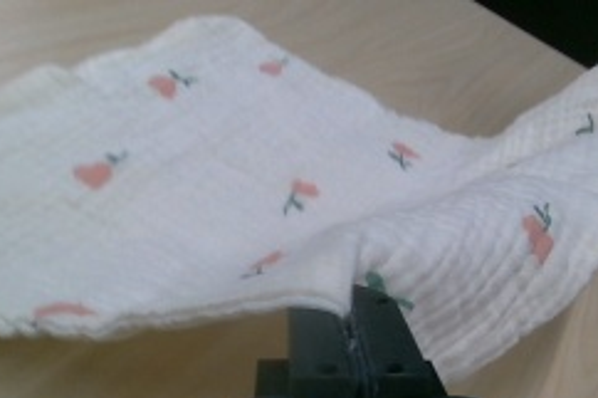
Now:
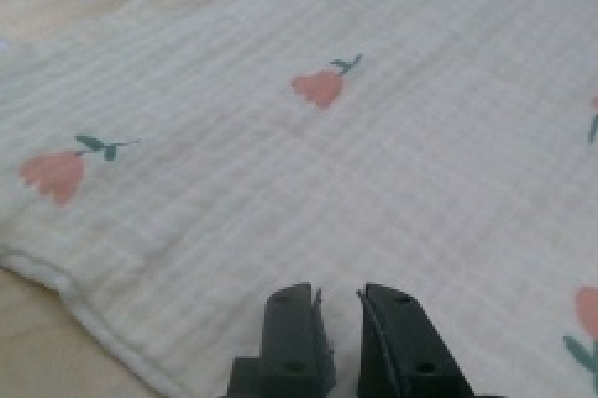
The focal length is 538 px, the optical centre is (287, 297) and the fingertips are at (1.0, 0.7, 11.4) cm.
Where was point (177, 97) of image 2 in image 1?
out of view
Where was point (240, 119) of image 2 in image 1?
[32, 196]
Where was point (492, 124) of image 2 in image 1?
[220, 200]
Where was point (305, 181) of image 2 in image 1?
[77, 237]
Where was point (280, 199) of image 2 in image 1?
[56, 250]
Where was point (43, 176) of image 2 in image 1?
out of view
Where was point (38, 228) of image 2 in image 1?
out of view
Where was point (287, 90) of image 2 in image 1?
[70, 176]
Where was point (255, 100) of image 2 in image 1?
[45, 182]
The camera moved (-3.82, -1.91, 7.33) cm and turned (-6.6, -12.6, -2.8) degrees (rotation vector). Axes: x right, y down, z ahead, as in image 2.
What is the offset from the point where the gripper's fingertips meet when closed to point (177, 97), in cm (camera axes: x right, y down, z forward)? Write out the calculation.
Match in image 1: out of view, so can't triangulate
Depth by eye ≈ 15.3 cm
Right of the camera = (x − centre x) × depth / focal length = (177 − 287) × 15.3 / 538 = -3.1 cm
Down from the camera = (y − centre y) × depth / focal length = (97 − 297) × 15.3 / 538 = -5.7 cm
Offset = (right, down, depth) − fingertips = (-3.1, -5.7, 15.3) − (1.0, 0.7, 11.4) = (-4.1, -6.4, 3.9) cm
Is that point where the fingertips would close? no
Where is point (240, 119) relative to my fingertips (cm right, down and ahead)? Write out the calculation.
Match in image 1: (32, 196)
Lens distortion: small
Corrected for the turn = (32, 196) rotated by (6.6, 12.6, 2.8) degrees = (166, 131)
Shift in x = 166 − 240 = -74 px
Pixels from centre = 166 − 287 = -121 px
Depth = (focal length × move right − pixels from centre × move ahead) / shift = (538 × (-3.82) − (-121) × 7.33) / (-74) = (-2055.16 − (-886.93)) / (-74) = -1168.23 / (-74) = 15.8 cm
Right of the camera = (x − centre x) × depth / focal length = (240 − 287) × 15.8 / 538 = -1.4 cm
Down from the camera = (y − centre y) × depth / focal length = (119 − 297) × 15.8 / 538 = -5.2 cm
Offset = (right, down, depth) − fingertips = (-1.4, -5.2, 15.8) − (1.0, 0.7, 11.4) = (-2.4, -5.9, 4.4) cm
Is that point where the fingertips would close? no
